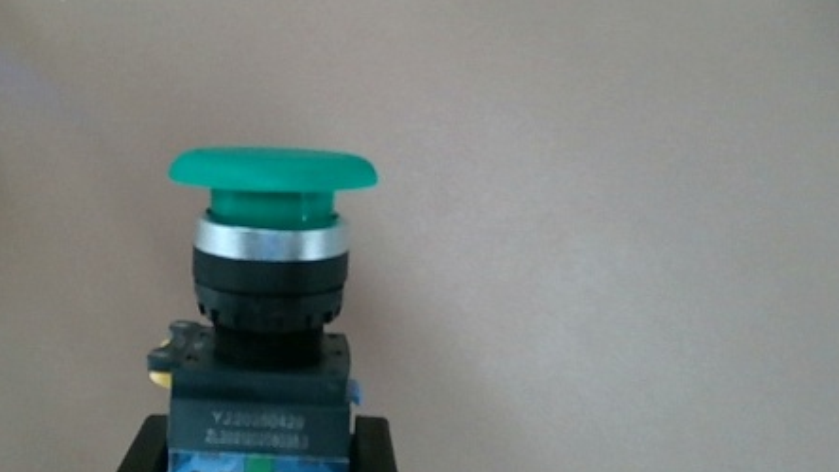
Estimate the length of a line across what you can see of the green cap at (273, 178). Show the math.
Real span ≈ 1.3 cm
Edge pixels: (271, 227), (275, 149)
Span in the image = √((275 − 271)² + (227 − 149)²) = 78 px
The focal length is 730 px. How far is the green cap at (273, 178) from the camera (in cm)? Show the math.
Depth = focal length × real span / span in the image = 730 × 1.3 / 78 = 12.2 cm
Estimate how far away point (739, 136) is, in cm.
38.9
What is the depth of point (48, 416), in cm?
43.9
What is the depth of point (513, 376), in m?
0.401
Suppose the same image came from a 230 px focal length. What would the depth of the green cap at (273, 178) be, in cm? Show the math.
Depth = focal length × real span / span in the image = 230 × 1.3 / 78 = 3.8 cm
